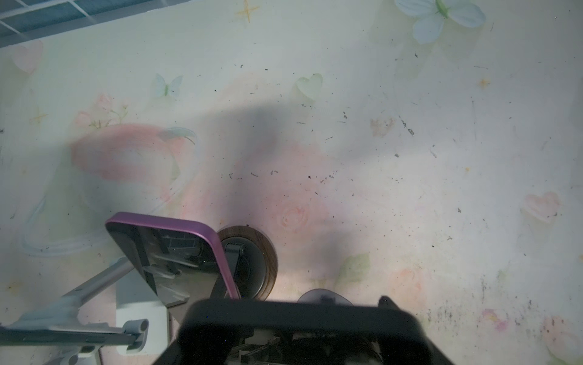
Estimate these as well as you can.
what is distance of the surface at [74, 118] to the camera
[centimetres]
about 29.6 cm
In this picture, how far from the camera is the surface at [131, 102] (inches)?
about 11.4 in
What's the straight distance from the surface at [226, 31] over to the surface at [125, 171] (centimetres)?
about 22.7 cm
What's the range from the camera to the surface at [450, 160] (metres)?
about 0.244 m
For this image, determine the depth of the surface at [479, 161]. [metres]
about 0.241 m
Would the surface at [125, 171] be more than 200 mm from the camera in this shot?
yes
